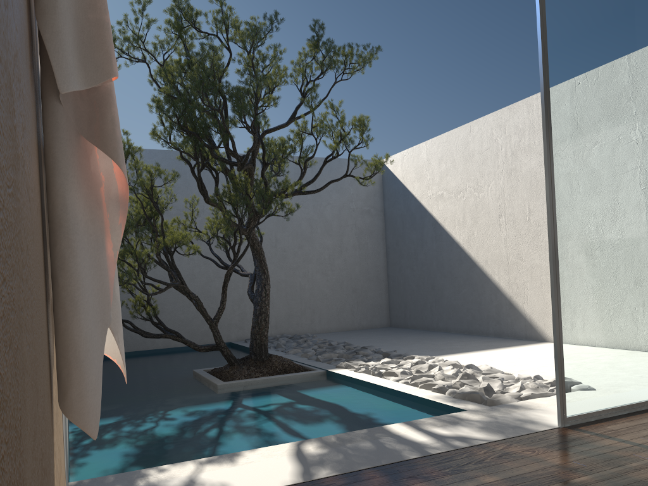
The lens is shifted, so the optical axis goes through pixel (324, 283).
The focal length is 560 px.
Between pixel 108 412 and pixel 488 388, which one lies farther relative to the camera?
pixel 108 412

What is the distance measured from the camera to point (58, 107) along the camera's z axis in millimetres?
1104

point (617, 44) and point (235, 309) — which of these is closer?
point (617, 44)

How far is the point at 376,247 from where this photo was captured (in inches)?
361

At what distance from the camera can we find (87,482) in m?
2.40

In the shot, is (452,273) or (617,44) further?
(452,273)

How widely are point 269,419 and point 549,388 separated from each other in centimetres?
187

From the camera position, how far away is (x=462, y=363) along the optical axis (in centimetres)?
505

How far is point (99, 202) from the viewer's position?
125 centimetres

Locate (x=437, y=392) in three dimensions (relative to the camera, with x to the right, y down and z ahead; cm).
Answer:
(78, 74, 385)

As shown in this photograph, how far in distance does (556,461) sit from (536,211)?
4.47 metres

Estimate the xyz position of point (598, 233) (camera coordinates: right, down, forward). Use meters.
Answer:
(1.47, -0.27, 2.99)

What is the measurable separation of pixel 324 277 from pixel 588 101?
602 cm

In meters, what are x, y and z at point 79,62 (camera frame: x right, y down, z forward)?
(-0.47, -0.42, 1.08)

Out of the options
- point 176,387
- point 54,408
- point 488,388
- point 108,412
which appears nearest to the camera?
point 54,408

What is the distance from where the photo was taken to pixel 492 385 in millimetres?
3859

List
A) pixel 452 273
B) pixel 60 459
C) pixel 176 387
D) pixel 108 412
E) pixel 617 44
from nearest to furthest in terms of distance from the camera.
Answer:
pixel 60 459
pixel 617 44
pixel 108 412
pixel 176 387
pixel 452 273

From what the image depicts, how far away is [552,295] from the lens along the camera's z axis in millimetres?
2846

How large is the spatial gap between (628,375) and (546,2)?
202 cm

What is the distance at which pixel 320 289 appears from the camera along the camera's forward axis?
8.73 m

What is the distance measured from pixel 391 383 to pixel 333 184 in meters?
5.15

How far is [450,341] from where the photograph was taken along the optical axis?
22.2ft

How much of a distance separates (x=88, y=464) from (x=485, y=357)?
3732 mm
